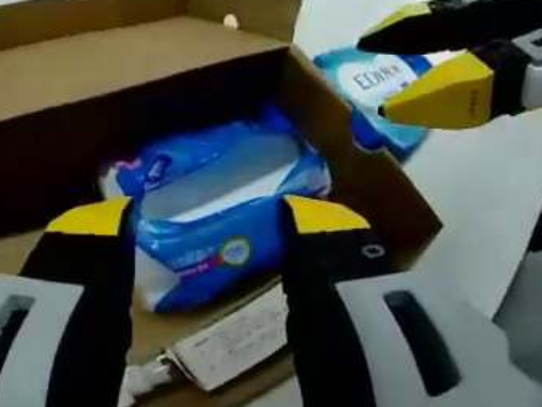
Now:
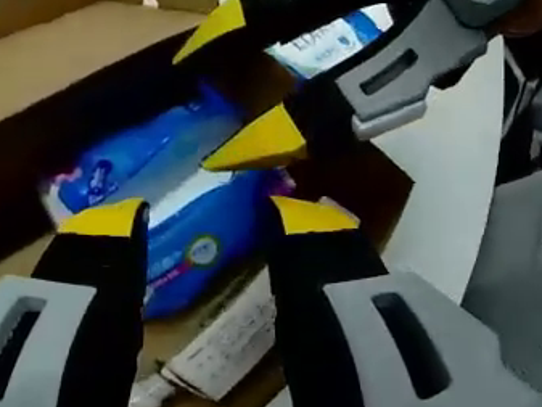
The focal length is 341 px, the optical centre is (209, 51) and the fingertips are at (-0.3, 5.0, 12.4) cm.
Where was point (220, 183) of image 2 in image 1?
[264, 194]
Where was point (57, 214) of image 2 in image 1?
[110, 194]
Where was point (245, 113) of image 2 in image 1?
[302, 136]
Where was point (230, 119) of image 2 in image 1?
[287, 140]
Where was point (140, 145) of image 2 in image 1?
[200, 148]
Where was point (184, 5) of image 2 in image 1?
[263, 30]
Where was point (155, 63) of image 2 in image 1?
[226, 78]
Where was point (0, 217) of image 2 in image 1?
[55, 188]
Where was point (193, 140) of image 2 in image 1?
[248, 153]
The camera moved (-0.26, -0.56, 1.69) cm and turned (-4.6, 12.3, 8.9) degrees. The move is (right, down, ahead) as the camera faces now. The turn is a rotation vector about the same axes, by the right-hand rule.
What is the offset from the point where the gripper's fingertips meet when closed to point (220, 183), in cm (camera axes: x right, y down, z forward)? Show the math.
Match in image 1: (264, 194)
Lens distortion: too large to triangulate
Depth ≈ 15.8 cm
Right of the camera ≈ 0.5 cm
Down from the camera ≈ 6.5 cm
Offset = (right, down, depth) - fingertips = (0.5, 6.5, 15.8) - (-0.3, 5.0, 12.4) = (0.8, 1.5, 3.4) cm
Between the fingers? no
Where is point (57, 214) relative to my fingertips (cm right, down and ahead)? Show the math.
Match in image 1: (110, 194)
Lens distortion: too large to triangulate
Depth ≈ 14.0 cm
Right of the camera ≈ -7.4 cm
Down from the camera ≈ 8.0 cm
Offset = (right, down, depth) - fingertips = (-7.4, 8.0, 14.0) - (-0.3, 5.0, 12.4) = (-7.1, 3.0, 1.6) cm
Between the fingers? no
